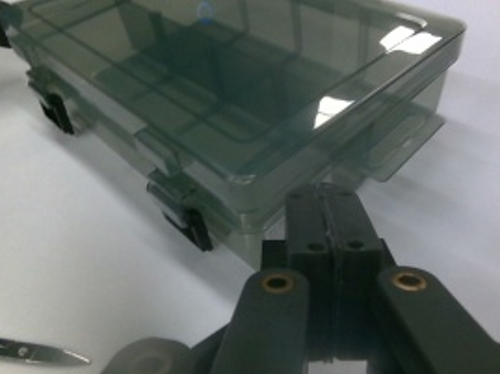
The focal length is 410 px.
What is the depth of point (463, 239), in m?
0.158
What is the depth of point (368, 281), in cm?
7.7
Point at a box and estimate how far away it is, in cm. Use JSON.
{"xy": [315, 114], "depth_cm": 13.9}
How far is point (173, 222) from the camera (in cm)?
15.9
